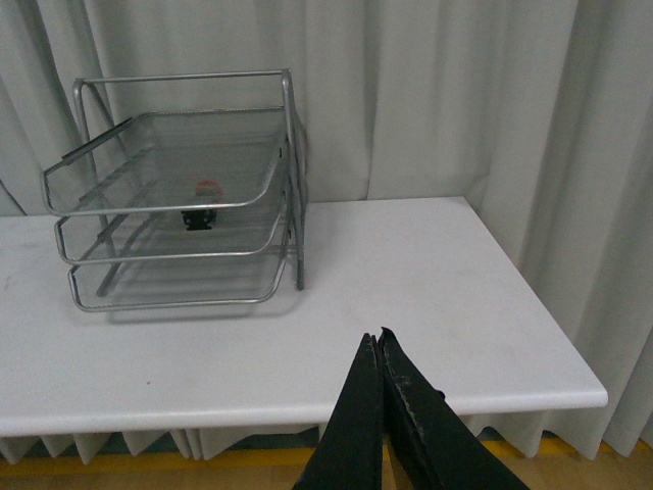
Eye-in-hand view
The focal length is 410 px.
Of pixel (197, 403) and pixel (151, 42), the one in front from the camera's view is pixel (197, 403).
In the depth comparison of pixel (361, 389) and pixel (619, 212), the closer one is pixel (361, 389).
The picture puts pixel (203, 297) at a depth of 55.6 cm.
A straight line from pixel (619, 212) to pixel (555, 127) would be 19.1 cm long.
